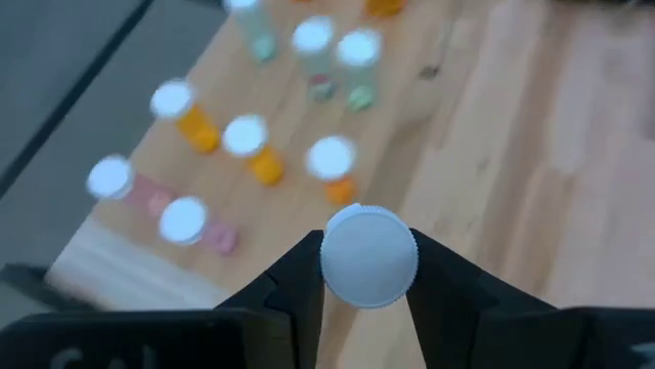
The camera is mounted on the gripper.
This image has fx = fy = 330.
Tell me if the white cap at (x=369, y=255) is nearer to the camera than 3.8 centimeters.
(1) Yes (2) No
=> 2
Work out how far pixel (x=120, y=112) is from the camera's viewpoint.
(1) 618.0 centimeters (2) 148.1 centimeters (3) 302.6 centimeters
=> 2
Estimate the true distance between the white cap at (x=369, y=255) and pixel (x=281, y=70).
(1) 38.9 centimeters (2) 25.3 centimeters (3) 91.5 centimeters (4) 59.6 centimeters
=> 2
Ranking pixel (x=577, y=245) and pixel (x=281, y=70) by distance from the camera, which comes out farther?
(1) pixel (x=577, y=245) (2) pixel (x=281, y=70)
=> 1
